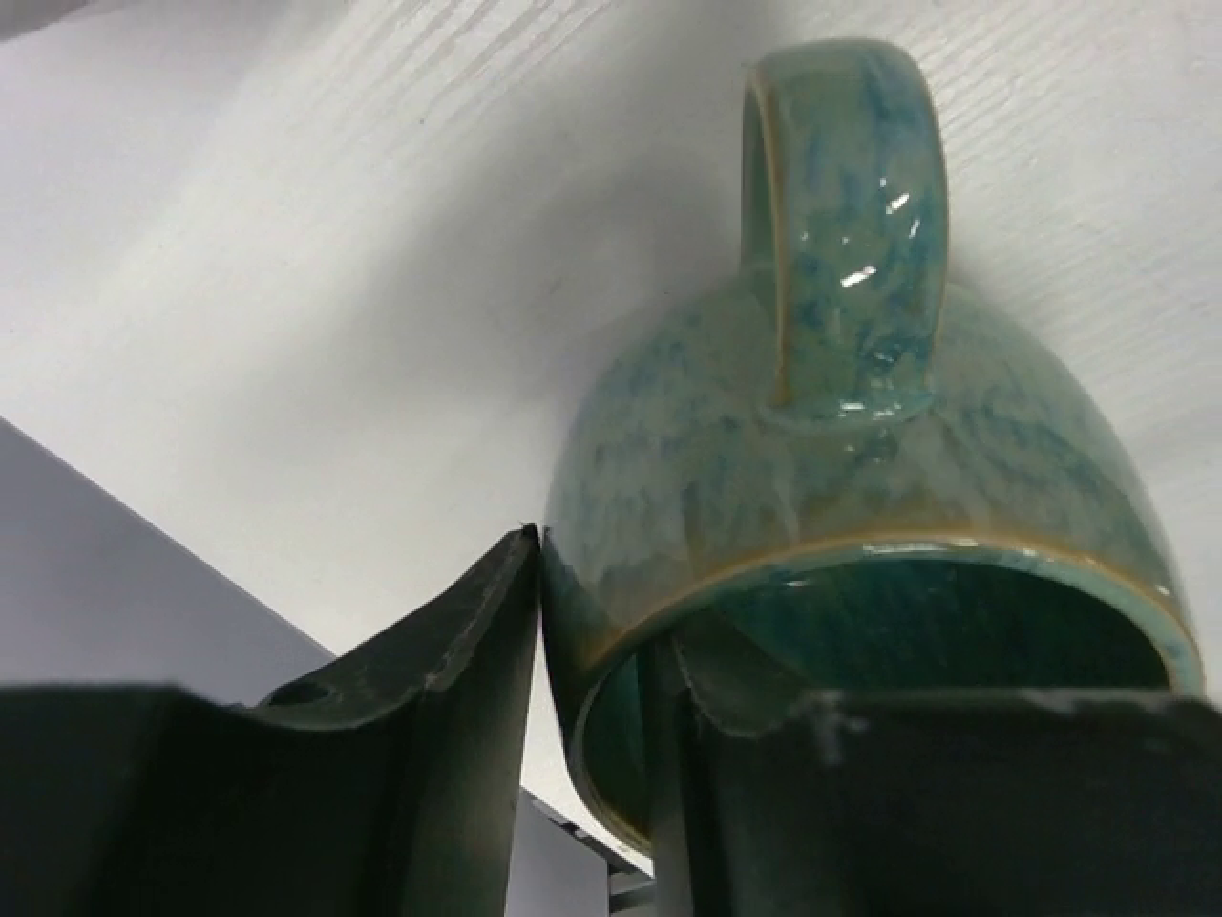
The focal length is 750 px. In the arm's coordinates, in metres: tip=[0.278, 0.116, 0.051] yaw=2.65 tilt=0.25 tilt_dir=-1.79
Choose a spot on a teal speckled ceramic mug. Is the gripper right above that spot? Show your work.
Teal speckled ceramic mug: at (837, 459)
Where the gripper would land: (582, 553)
Error right in the image ≈ 0.036 m
Error up in the image ≈ 0.049 m
Image right, in the arm's axes = (cos(yaw), sin(yaw)) = (cos(2.65), sin(2.65)) = (-0.882, 0.472)
Image up, in the arm's axes = (-sin(yaw), cos(yaw)) = (-0.472, -0.882)
Move = error right × image right + error up × image up = 0.036 × (-0.882, 0.472) + 0.049 × (-0.472, -0.882) = (-0.055, -0.026) m
New position = tip + move = (0.278, 0.116) + (-0.055, -0.026) = (0.223, 0.090) m
Distance to move = √((-0.055)² + (-0.026)²) = 0.061 m
Lined up (within 0.02 m)? 0.061 ≥ 0.02, so no
